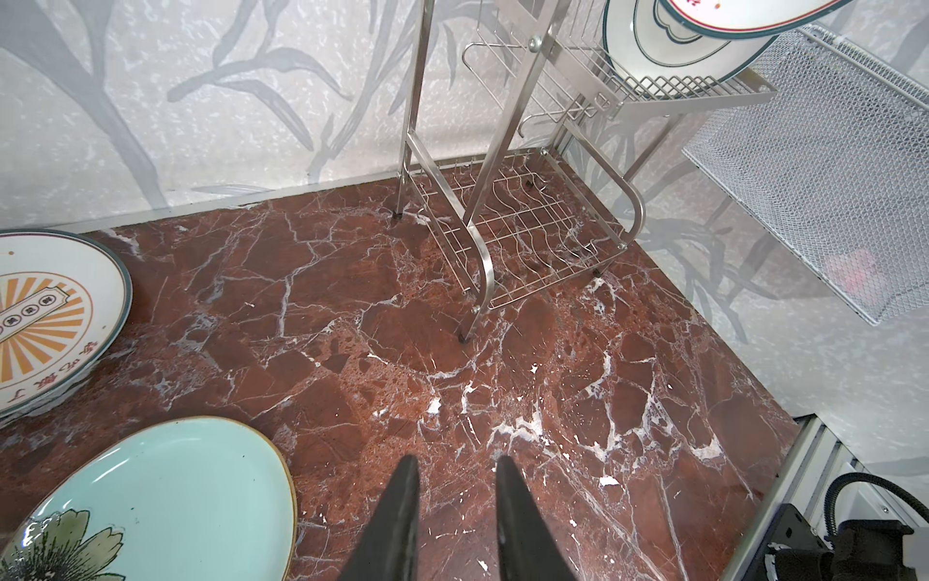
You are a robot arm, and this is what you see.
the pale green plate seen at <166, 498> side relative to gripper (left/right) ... left
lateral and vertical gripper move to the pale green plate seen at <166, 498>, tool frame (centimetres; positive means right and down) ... [-26.1, 19.6]
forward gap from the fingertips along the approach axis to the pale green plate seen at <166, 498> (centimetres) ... 11.6
